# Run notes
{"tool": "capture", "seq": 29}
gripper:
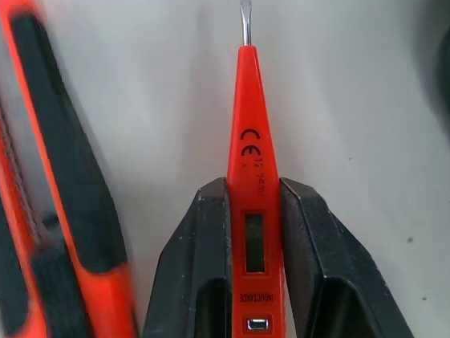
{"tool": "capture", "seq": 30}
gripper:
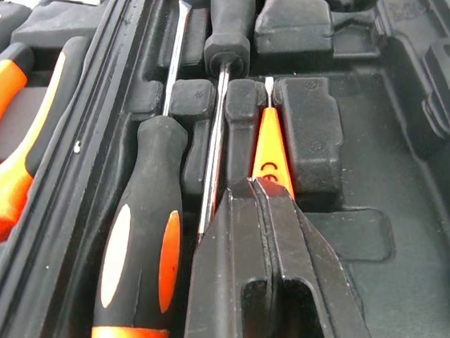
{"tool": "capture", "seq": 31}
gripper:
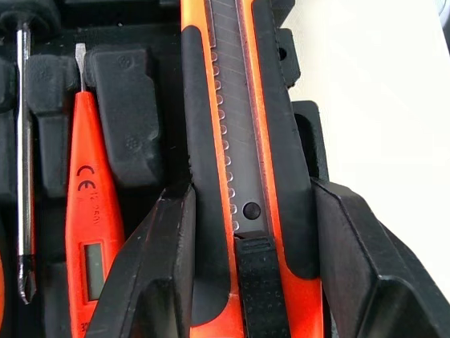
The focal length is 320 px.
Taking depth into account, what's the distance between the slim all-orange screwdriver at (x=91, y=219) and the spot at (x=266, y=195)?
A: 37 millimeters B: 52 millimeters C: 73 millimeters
B
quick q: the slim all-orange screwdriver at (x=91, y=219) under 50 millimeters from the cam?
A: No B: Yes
A
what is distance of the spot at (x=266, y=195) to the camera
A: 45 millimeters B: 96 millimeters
B
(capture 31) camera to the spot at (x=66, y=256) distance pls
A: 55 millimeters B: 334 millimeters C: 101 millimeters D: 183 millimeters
C
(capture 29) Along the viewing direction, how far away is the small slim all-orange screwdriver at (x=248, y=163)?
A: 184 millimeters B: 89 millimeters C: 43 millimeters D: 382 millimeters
B
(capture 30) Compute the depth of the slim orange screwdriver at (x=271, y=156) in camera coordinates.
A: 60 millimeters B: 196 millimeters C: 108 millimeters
C
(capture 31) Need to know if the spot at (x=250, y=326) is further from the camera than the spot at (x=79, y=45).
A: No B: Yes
A
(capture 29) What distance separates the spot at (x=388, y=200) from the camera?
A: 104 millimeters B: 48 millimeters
A
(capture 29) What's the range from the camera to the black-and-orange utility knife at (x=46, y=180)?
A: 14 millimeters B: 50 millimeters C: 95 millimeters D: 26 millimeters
C
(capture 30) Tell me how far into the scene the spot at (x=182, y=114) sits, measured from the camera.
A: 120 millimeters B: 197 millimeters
A
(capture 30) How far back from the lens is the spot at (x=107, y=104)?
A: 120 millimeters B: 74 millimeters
A
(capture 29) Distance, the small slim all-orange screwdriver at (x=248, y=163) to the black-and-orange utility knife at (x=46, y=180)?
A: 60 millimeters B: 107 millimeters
A
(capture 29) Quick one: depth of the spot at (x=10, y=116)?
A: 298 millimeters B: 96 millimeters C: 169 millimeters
B
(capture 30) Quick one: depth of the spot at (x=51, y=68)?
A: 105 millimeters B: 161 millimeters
B
